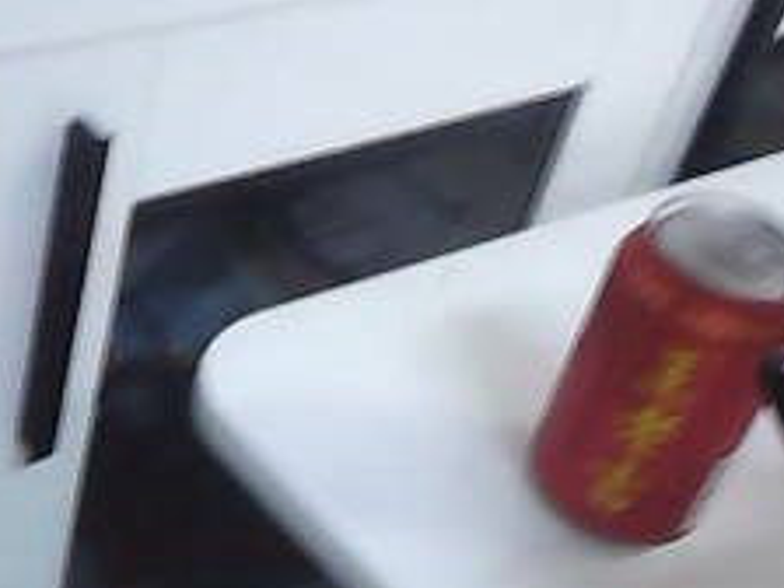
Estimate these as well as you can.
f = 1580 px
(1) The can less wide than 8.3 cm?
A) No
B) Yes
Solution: B) Yes
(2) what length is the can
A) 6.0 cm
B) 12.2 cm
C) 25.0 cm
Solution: B) 12.2 cm
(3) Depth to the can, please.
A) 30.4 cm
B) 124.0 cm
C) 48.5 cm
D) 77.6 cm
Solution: C) 48.5 cm
